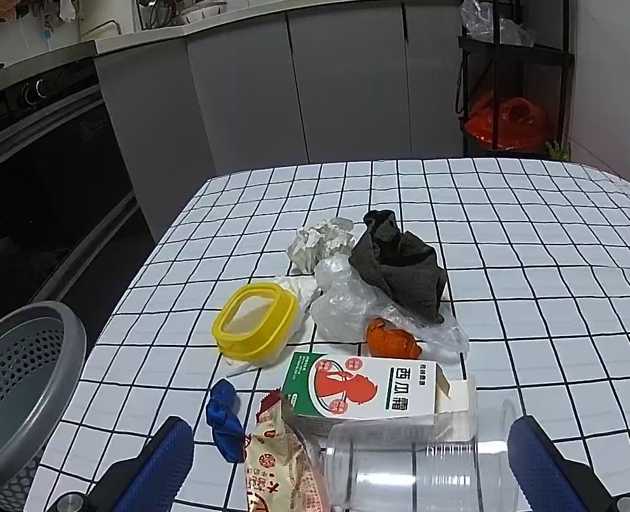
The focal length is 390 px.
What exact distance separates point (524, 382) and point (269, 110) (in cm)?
122.2

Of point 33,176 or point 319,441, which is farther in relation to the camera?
point 33,176

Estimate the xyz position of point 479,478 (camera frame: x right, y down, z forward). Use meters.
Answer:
(0.096, 0.128, 0.186)

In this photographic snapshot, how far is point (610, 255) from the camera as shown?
13.29 inches

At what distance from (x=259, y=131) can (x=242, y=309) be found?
1.113 m

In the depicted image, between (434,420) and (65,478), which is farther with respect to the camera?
(65,478)

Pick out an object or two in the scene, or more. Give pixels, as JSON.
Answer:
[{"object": "clear ribbed plastic cup", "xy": [425, 475]}]

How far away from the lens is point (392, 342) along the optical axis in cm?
26.5

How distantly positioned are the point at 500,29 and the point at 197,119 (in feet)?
3.215

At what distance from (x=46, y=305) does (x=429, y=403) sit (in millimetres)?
444

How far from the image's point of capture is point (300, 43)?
1.122 m

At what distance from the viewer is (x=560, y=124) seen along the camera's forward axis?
2.605ft

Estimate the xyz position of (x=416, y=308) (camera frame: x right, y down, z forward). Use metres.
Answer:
(0.076, 0.038, 0.281)

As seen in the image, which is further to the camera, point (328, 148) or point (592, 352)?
point (328, 148)

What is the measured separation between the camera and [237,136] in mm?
1331

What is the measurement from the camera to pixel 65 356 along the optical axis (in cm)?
31.2

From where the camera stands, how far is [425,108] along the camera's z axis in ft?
3.876

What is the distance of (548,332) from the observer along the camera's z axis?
0.271 meters
